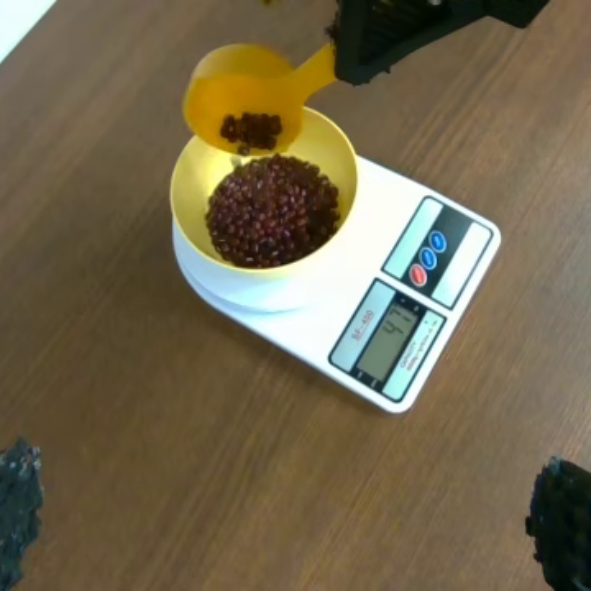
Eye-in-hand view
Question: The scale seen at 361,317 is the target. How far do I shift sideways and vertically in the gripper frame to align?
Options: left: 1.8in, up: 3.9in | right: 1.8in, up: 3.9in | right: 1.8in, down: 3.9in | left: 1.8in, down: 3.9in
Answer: right: 1.8in, down: 3.9in

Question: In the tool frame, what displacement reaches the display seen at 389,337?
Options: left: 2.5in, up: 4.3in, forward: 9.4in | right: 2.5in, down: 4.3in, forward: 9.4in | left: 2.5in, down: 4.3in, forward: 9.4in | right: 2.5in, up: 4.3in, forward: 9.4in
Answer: right: 2.5in, down: 4.3in, forward: 9.4in

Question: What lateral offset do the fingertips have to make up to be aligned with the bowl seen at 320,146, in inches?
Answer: Right: 0.7in

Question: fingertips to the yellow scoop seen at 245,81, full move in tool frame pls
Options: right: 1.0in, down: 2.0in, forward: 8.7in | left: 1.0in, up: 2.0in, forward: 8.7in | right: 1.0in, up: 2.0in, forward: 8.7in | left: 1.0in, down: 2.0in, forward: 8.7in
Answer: left: 1.0in, up: 2.0in, forward: 8.7in

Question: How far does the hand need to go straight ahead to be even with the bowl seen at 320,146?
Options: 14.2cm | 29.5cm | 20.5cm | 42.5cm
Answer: 29.5cm

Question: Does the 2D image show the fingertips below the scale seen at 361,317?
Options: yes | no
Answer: yes

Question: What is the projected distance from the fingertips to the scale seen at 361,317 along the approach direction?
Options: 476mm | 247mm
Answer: 247mm

